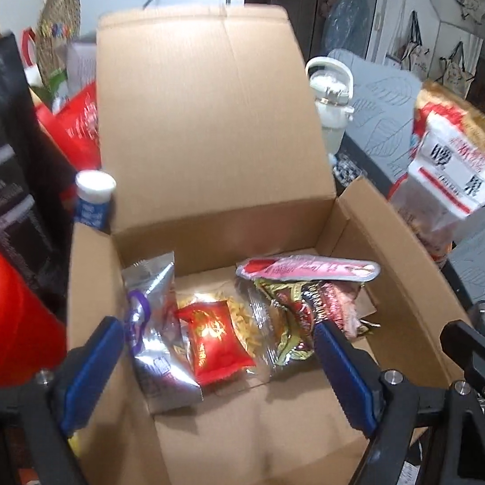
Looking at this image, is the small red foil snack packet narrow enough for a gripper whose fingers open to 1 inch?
no
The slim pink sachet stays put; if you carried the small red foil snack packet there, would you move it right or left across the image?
right
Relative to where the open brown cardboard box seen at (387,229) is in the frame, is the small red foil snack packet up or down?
down
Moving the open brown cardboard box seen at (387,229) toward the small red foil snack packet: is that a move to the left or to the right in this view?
left
